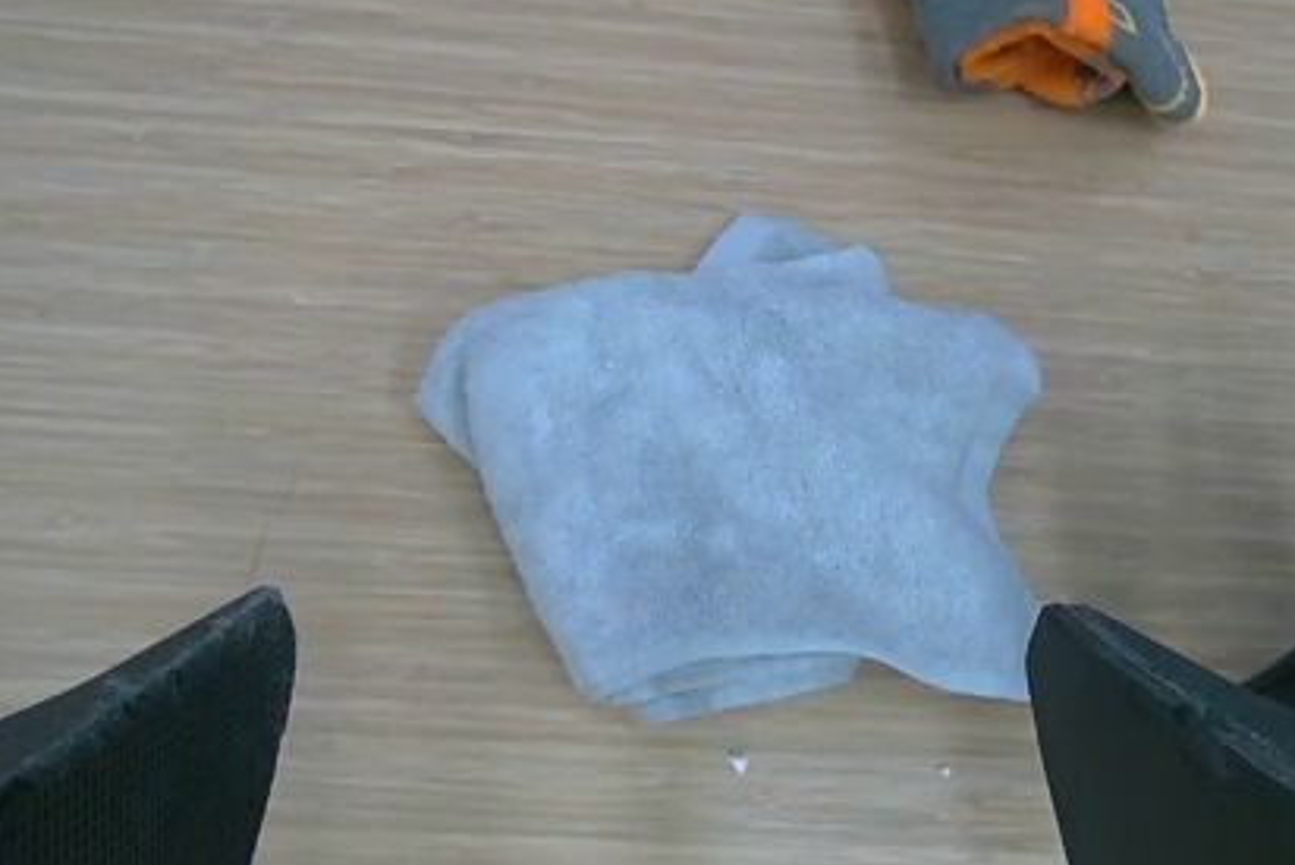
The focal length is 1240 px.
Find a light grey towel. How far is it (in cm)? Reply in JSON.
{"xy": [737, 454], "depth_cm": 36.5}
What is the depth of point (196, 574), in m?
0.387
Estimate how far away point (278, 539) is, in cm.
39.4
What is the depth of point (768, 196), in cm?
45.4
